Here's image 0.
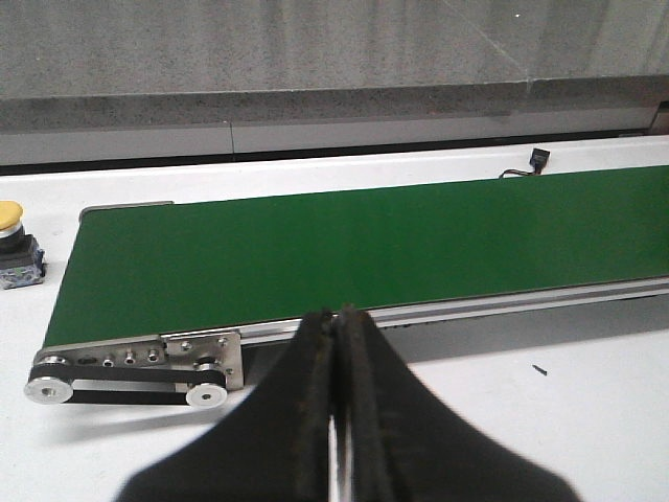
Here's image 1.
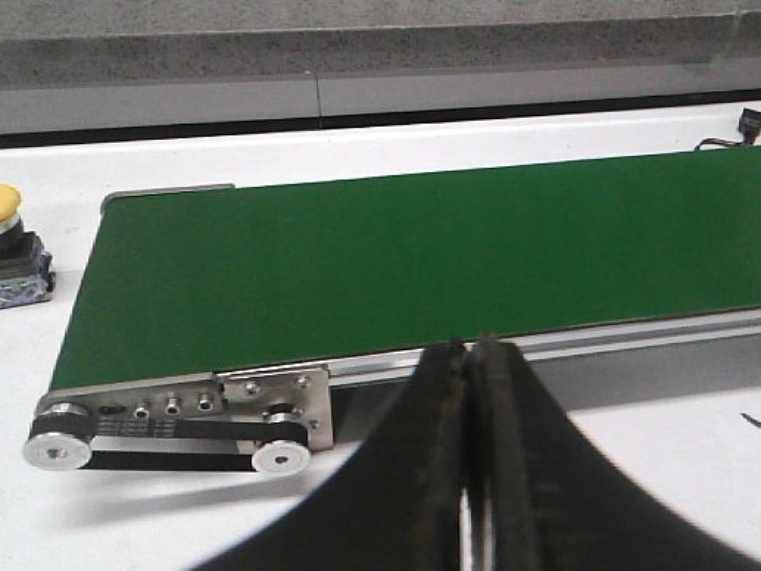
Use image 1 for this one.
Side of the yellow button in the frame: left.
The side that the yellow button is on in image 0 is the left.
